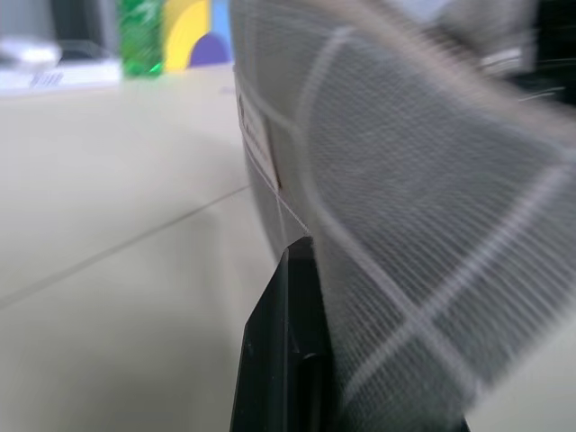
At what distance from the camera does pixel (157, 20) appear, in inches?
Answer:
The camera is 17.9 in from pixel (157, 20).
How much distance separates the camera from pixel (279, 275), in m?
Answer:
Maybe 0.071 m.
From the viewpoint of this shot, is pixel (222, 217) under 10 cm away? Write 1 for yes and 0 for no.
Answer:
0
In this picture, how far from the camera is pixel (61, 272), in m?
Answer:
The camera is 0.185 m from pixel (61, 272).
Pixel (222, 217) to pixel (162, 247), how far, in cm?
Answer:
approx 4.8 cm
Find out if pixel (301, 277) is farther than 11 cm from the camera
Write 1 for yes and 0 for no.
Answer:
0
